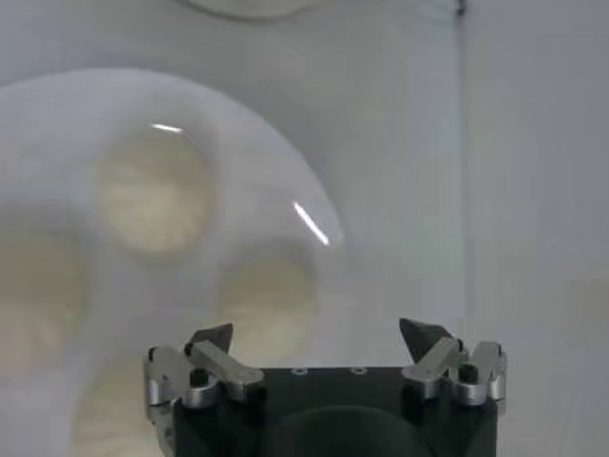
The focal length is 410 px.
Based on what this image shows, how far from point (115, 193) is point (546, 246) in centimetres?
39.8

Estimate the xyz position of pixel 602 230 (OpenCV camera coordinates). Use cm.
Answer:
(27.3, 0.2, 37.3)

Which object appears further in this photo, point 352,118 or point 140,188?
point 352,118

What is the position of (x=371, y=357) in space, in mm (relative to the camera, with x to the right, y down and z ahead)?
(63, 121, 383)

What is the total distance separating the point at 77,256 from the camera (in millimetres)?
263

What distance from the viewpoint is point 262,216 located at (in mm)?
329

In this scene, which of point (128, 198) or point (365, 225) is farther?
point (365, 225)

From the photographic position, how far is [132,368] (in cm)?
27.2

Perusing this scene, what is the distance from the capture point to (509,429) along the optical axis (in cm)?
41.6

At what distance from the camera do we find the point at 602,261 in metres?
0.370

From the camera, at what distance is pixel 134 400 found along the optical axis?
0.269 m

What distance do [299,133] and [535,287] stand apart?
28.4 centimetres

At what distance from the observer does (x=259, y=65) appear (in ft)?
1.171

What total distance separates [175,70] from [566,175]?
1.234 feet

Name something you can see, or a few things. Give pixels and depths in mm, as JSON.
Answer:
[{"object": "baozi", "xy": [155, 205], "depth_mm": 292}]

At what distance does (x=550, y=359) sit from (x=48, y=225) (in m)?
0.443

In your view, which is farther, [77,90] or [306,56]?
[306,56]

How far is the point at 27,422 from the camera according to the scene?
0.780 ft
